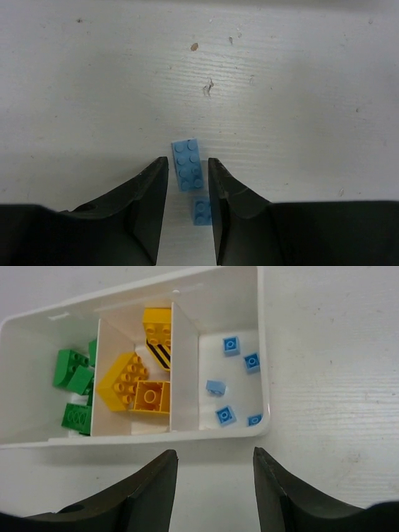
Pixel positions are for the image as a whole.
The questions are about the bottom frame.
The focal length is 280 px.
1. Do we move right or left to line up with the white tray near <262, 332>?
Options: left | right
right
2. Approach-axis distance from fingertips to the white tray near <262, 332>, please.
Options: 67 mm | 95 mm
95 mm
